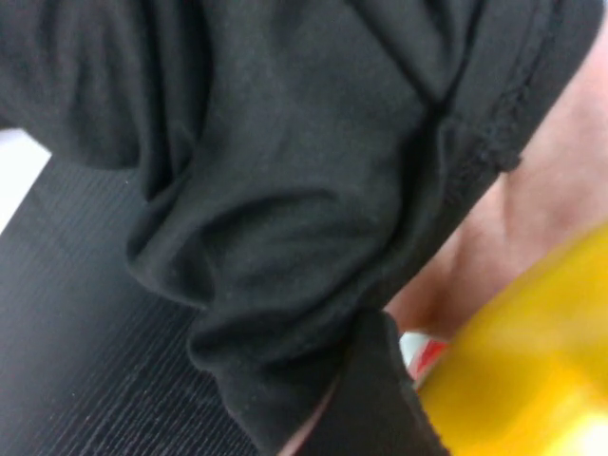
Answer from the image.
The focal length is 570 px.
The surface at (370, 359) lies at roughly 8.9 centimeters from the camera.
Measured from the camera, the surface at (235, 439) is 35.1 centimeters away.
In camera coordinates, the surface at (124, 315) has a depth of 35.9 centimeters.
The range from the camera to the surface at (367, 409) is 7.3 centimeters.
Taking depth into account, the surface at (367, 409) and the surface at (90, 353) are 32.9 centimeters apart.
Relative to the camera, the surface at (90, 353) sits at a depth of 36.7 centimeters.
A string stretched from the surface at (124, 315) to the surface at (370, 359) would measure 29.7 centimeters.
